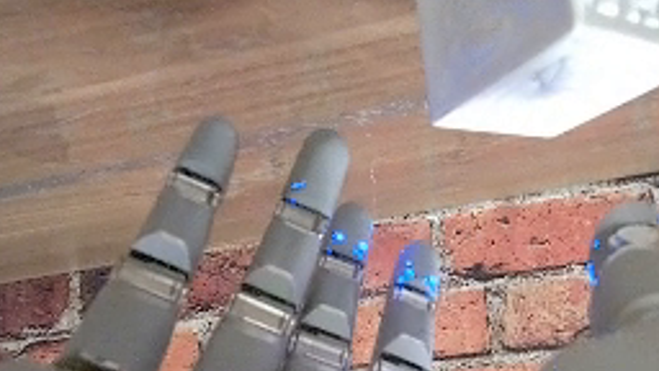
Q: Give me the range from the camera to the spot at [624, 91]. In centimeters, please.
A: 17.1 centimeters
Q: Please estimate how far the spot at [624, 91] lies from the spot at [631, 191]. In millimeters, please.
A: 406 millimeters
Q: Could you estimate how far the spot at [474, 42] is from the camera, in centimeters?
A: 16.3 centimeters
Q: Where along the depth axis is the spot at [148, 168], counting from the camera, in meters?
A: 0.349 meters
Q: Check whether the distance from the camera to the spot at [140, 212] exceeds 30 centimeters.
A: yes
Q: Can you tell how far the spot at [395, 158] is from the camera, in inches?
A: 15.3 inches
